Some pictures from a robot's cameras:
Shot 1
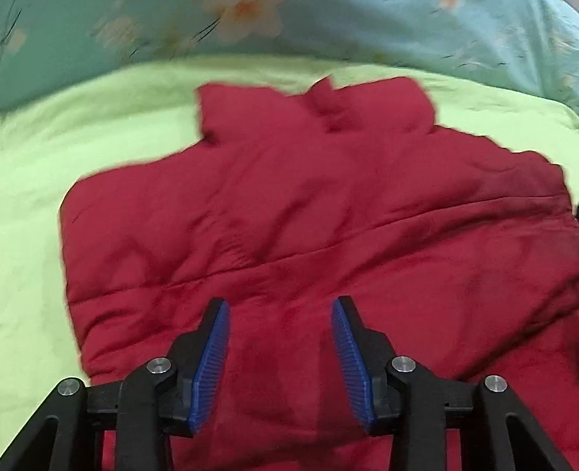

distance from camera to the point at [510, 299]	16 cm
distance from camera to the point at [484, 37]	32 cm
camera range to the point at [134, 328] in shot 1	14 cm
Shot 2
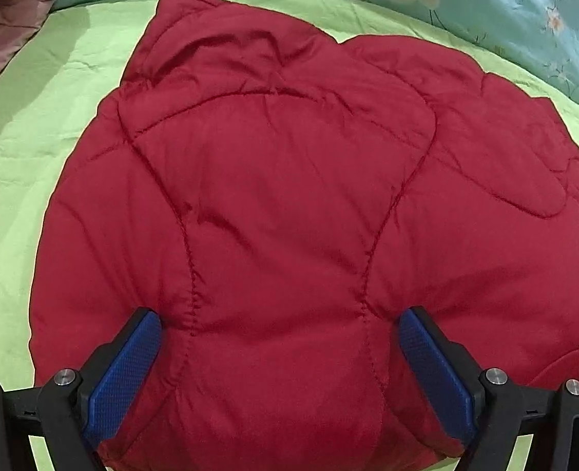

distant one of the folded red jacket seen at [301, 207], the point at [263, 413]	the folded red jacket seen at [301, 207]
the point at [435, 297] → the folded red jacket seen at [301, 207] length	7 cm
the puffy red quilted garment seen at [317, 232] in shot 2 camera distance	13 cm
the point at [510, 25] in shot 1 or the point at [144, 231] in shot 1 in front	the point at [144, 231] in shot 1
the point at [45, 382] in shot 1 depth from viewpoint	16 cm
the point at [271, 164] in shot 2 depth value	14 cm
